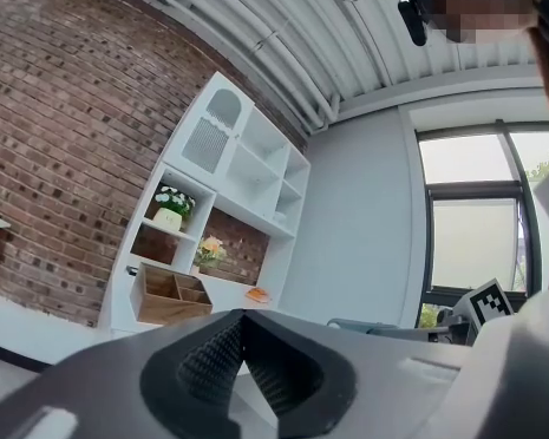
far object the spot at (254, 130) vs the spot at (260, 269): The spot at (260, 269)
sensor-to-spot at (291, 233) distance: 1.28 m
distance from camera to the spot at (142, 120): 0.79 m
